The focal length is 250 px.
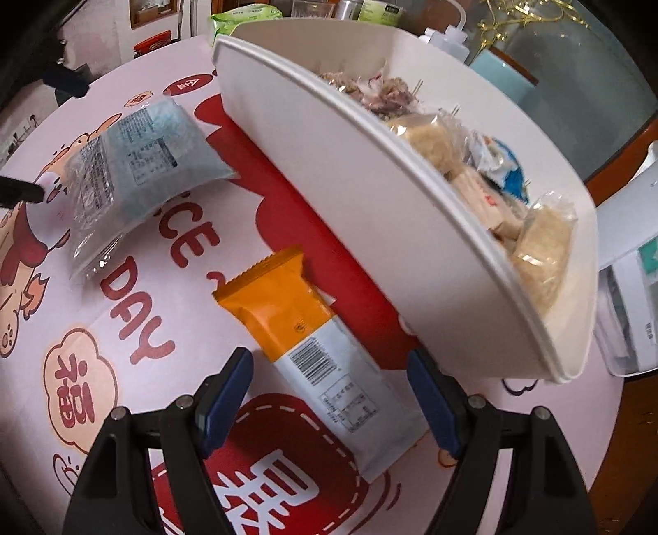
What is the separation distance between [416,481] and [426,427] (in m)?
0.044

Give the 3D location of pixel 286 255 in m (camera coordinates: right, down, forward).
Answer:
(-0.023, -0.015, 0.129)

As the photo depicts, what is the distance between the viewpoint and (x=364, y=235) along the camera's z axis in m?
0.123

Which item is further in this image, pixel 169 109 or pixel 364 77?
pixel 364 77

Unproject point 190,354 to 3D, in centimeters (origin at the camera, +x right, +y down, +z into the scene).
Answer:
(-7.4, 3.8, 11.5)

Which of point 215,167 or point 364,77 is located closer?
point 215,167

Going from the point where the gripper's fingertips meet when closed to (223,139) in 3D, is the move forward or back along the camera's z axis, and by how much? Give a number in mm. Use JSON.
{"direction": "forward", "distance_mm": 38}

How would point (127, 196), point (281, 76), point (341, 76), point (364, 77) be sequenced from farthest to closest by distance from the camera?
point (364, 77) > point (341, 76) > point (127, 196) > point (281, 76)

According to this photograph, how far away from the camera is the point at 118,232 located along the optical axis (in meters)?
0.110

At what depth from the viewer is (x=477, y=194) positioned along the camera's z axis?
0.402 ft

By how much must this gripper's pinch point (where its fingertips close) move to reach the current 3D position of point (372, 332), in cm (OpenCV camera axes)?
(2.3, -0.8, 1.1)

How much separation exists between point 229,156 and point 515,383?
0.935 feet

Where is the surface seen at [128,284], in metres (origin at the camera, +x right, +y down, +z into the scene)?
(-0.124, 0.001, 0.117)

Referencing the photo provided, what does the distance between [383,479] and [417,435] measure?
0.120 feet

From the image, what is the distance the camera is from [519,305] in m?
0.064

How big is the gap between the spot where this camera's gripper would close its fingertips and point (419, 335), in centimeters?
5.2

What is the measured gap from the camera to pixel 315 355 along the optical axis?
0.110 metres

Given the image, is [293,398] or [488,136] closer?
[293,398]

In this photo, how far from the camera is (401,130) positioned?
11.3 centimetres

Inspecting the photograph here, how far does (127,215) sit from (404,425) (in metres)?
0.195

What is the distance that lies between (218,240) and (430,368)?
0.132 meters

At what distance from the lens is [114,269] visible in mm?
117

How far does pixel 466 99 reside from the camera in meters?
0.198

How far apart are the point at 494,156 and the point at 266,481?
247 millimetres

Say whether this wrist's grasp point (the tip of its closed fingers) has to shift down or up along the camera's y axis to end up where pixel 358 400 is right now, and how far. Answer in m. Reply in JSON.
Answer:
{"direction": "down", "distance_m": 0.018}

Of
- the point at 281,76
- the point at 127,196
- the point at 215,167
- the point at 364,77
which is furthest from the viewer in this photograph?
the point at 364,77

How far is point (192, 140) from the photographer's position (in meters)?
0.137
